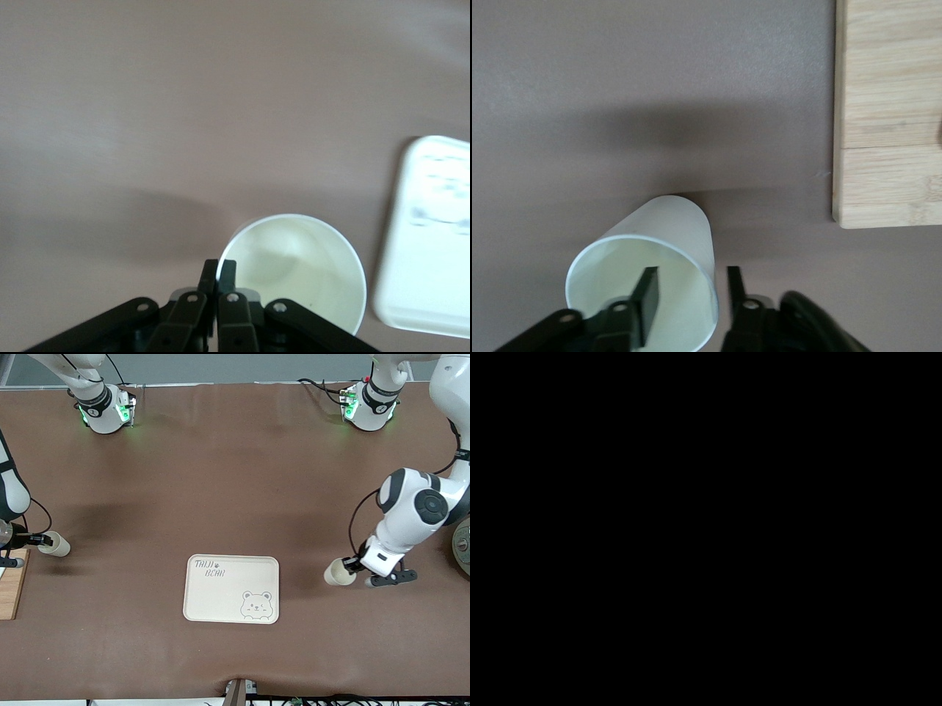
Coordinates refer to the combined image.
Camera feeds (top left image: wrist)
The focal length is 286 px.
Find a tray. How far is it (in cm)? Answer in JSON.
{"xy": [429, 235], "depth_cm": 32.6}
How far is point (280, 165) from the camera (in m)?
0.305
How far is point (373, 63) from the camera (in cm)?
31.6
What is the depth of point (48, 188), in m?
0.274
